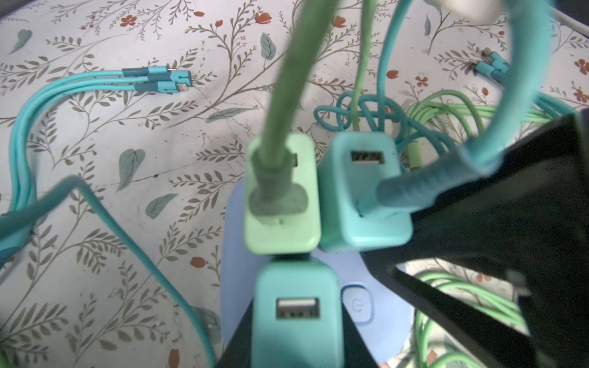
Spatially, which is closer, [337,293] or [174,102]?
[337,293]

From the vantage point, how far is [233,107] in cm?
17.2

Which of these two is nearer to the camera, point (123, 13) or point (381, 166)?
point (381, 166)

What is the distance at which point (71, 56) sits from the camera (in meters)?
0.183

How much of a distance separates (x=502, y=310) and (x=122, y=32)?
1.181 feet

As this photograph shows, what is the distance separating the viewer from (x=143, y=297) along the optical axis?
130 mm

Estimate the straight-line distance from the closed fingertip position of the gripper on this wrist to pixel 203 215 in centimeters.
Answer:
8.7

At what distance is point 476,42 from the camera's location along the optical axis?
0.657 feet

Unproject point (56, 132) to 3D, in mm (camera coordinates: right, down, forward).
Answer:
(-186, -37, 161)

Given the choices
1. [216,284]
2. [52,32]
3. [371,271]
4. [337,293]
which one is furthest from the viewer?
[52,32]

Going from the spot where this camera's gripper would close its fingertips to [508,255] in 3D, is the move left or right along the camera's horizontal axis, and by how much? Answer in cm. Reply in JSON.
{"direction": "right", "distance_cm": 5.0}

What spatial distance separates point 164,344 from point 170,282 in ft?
0.105

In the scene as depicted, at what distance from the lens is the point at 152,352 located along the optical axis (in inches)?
4.78

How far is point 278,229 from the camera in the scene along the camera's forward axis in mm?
66

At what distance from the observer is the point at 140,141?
0.529 feet

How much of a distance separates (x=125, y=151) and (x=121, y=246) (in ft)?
0.222

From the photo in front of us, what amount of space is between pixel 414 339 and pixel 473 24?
0.273 meters

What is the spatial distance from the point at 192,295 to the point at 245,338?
8.8 cm

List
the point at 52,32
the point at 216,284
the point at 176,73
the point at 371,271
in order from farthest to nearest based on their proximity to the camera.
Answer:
the point at 52,32, the point at 176,73, the point at 216,284, the point at 371,271

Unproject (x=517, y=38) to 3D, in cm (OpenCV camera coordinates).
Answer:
(3.9, -2.3, 3.6)

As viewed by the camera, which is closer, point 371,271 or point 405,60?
point 371,271

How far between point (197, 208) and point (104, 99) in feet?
0.405

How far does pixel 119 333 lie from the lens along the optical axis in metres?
0.124

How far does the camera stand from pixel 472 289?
12.9 centimetres

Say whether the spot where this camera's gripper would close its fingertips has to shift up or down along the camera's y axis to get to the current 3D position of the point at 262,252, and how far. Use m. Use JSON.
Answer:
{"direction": "up", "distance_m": 0.031}

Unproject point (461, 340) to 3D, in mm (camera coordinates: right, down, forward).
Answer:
(59, 52, 74)

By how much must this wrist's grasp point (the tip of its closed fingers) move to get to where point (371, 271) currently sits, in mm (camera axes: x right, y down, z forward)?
(40, -9, 11)
